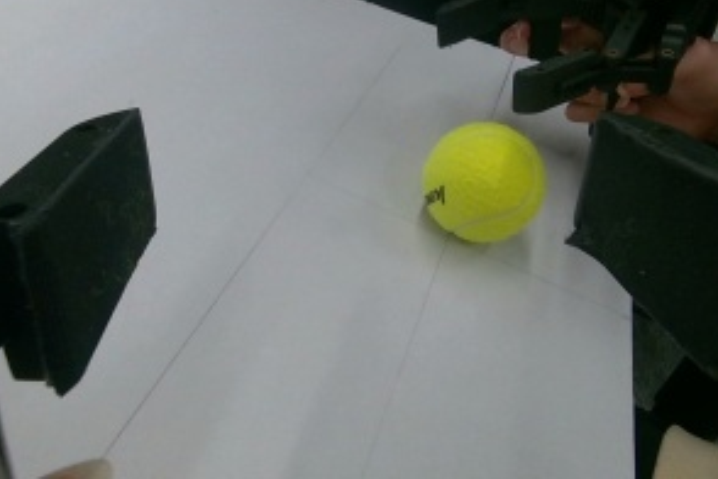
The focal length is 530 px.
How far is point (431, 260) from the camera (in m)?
0.29
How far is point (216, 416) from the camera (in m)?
0.21
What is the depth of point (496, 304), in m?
0.28
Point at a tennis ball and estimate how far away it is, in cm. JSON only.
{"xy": [484, 167], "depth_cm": 26.6}
